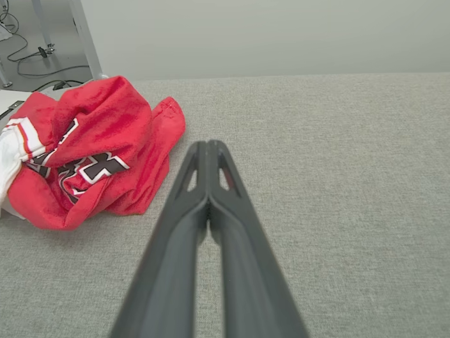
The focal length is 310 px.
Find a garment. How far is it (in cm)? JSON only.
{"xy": [108, 139], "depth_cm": 25.2}
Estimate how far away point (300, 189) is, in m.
0.271
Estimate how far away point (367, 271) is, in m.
0.214
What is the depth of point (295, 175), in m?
0.283
